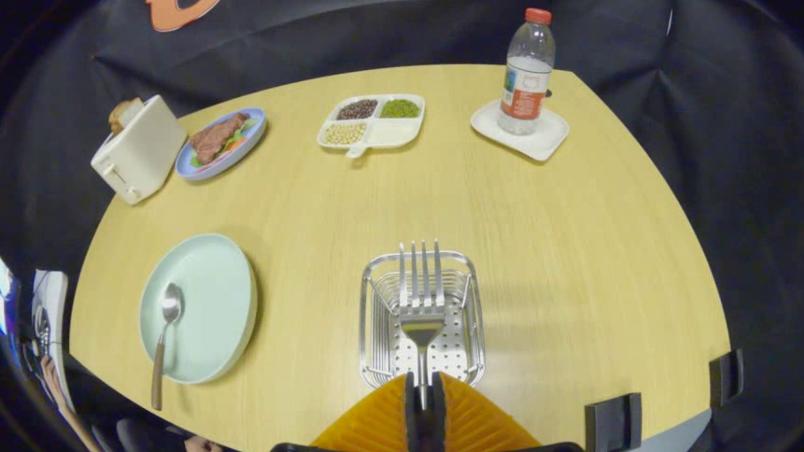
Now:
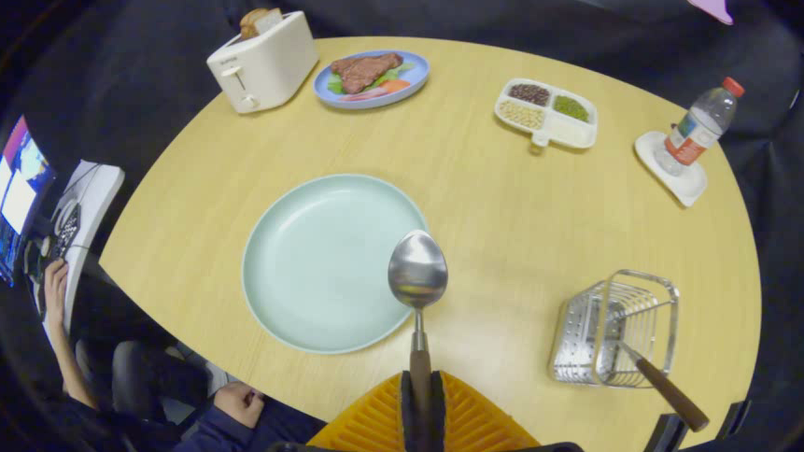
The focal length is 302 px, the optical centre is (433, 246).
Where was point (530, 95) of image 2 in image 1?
[356, 111]
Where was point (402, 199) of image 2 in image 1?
[231, 245]
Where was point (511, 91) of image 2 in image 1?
[338, 115]
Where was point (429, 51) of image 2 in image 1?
[274, 100]
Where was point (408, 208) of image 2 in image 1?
[239, 253]
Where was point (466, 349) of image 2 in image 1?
[307, 370]
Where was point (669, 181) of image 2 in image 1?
[516, 142]
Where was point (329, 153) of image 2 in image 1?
[191, 221]
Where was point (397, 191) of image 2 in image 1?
[226, 240]
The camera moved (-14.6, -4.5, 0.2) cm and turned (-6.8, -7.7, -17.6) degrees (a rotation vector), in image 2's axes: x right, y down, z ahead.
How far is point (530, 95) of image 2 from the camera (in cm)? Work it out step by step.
In image 1: (356, 111)
Lens distortion: too large to triangulate
Estimated depth ≈ 42.3 cm
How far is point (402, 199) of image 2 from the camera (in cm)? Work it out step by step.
In image 1: (231, 245)
Lens distortion: too large to triangulate
Estimated depth ≈ 31.6 cm
